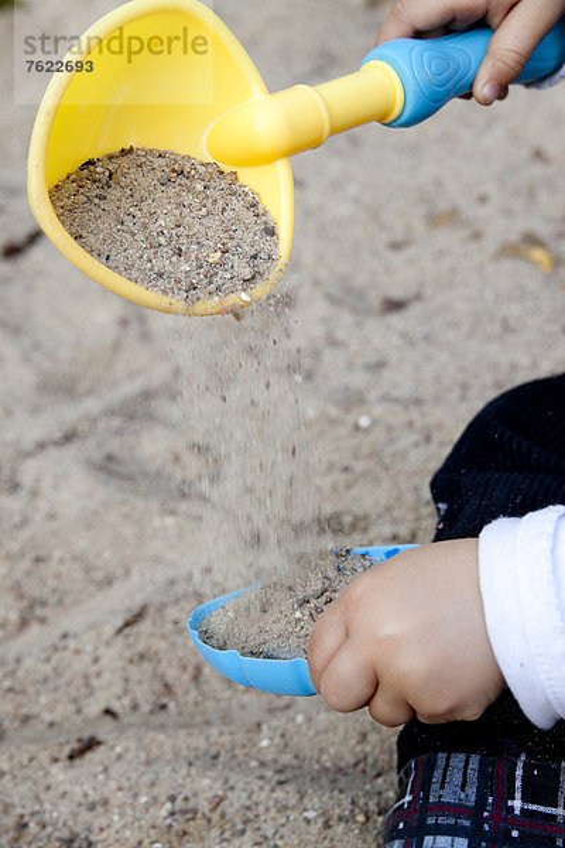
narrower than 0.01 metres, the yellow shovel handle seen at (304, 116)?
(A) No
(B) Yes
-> A
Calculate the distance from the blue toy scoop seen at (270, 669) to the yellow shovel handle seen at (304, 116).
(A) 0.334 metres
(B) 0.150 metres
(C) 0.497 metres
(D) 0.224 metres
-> D
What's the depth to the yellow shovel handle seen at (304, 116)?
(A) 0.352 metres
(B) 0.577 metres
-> B
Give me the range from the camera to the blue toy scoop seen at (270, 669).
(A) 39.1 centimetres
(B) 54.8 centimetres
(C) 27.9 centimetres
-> B
